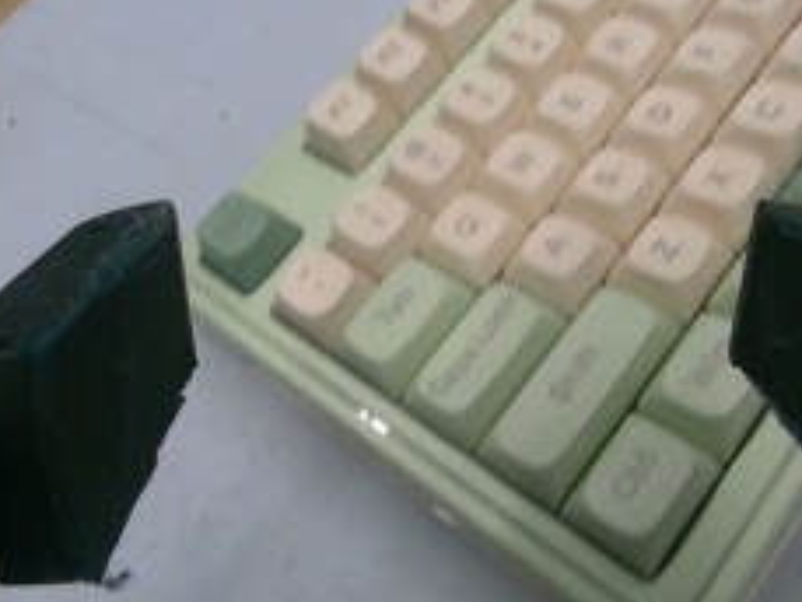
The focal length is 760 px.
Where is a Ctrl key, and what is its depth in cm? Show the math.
Position in the image: (639, 498)
Endpoints: (605, 547), (677, 440)
Size in pixels = √((677 − 605)² + (547 − 440)²) = 129 px
Actual size ≈ 2.1 cm
Depth = focal length × actual size / size in pixels = 760 × 2.1 / 129 = 12.4 cm
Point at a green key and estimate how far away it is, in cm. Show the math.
Position in the image: (246, 236)
Endpoints: (217, 274), (267, 207)
Size in pixels = √((267 − 217)² + (274 − 207)²) = 84 px
Actual size ≈ 1.9 cm
Depth = focal length × actual size / size in pixels = 760 × 1.9 / 84 = 17.2 cm
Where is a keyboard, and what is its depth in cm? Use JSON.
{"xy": [684, 47], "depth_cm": 16.5}
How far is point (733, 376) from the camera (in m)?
0.127
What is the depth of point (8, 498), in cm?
7.3
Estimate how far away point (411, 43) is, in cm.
18.4
